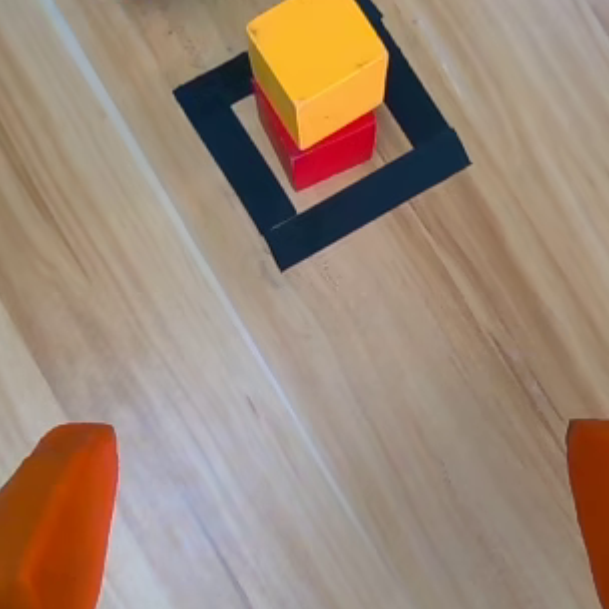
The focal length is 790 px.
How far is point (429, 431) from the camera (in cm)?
35.7
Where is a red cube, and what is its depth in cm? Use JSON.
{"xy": [345, 149], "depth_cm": 34.0}
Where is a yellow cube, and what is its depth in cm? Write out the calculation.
Position in the image: (319, 59)
Opposite edges: (285, 3), (354, 120)
Size in the image = √((354 - 285)² + (120 - 3)²) = 136 px
Actual size ≈ 5.0 cm
Depth = focal length × actual size / size in the image = 790 × 5.0 / 136 = 29.0 cm
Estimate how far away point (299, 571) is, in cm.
35.4
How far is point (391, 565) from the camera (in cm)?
35.4
